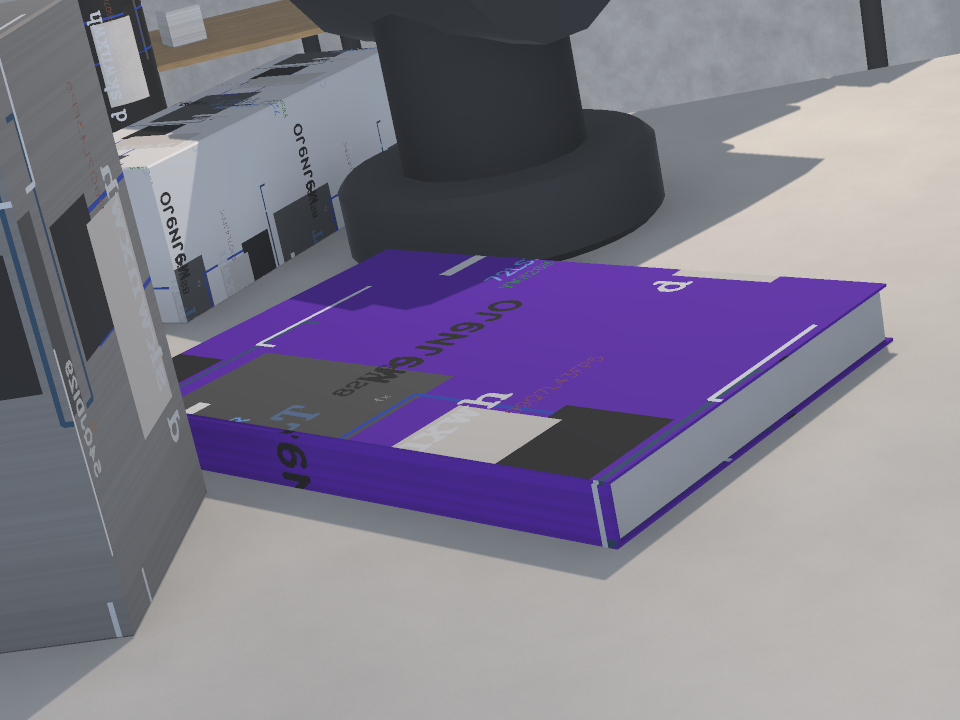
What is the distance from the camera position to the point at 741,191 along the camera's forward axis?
83.0 centimetres

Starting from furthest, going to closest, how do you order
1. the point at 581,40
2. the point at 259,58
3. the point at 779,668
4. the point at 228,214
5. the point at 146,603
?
the point at 259,58
the point at 581,40
the point at 228,214
the point at 146,603
the point at 779,668

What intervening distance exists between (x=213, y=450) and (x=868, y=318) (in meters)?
0.22

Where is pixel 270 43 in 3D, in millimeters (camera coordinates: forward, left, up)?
(1914, 212, 321)

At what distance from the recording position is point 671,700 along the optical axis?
446 millimetres

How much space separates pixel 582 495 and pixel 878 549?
0.271 ft

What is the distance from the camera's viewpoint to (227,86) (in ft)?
2.99

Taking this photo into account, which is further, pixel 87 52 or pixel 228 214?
pixel 228 214

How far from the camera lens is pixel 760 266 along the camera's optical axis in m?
0.73

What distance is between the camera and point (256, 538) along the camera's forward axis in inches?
22.83

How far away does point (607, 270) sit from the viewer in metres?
0.69

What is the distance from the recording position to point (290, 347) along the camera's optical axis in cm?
68.1

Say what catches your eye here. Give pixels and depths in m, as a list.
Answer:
- box [250,172]: 0.834 m

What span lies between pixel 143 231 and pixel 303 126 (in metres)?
0.11

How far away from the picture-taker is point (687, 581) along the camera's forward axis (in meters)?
0.50

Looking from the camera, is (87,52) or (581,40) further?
(581,40)

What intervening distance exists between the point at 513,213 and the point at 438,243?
0.113ft

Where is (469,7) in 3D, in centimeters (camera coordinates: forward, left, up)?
(74.2, 0.4, 13.9)
